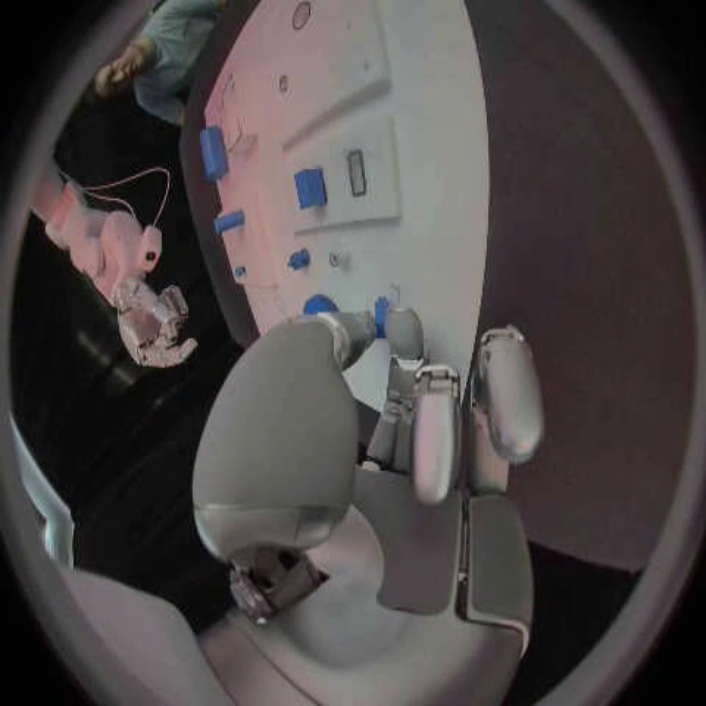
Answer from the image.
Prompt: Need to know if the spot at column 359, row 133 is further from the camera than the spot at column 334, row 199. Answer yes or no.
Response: no

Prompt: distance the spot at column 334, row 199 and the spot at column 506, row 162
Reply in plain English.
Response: As the crow flies, the spot at column 334, row 199 to the spot at column 506, row 162 is 11.1cm.

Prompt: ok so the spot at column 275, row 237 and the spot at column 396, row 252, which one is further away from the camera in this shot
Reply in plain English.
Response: Given the spot at column 275, row 237 and the spot at column 396, row 252, the farther one from the lens is the spot at column 275, row 237.

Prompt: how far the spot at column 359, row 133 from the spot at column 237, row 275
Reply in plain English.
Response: Taking depth into account, the spot at column 359, row 133 and the spot at column 237, row 275 are 26.3cm apart.

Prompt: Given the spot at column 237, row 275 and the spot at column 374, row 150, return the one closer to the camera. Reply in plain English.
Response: Looking at the spot at column 237, row 275 and the spot at column 374, row 150, the camera sits closer to the spot at column 374, row 150.

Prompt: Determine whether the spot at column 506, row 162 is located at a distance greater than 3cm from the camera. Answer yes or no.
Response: yes

